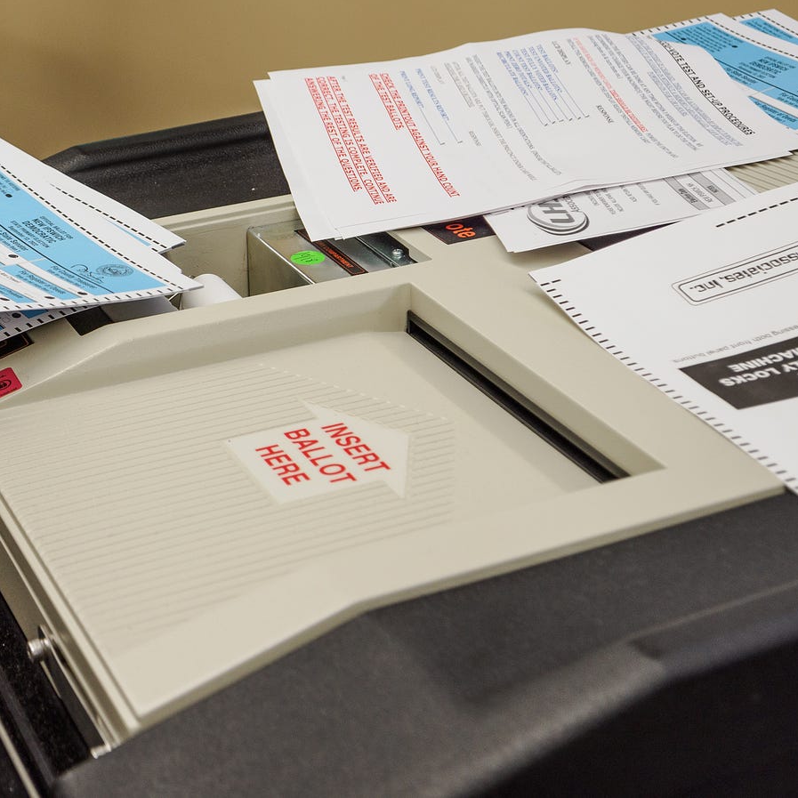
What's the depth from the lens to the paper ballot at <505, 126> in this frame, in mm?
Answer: 1163 mm
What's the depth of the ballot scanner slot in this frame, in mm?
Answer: 933 mm
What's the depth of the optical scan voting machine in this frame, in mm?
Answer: 874 mm
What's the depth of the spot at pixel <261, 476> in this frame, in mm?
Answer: 858 mm
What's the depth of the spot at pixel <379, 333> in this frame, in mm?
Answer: 1000 mm
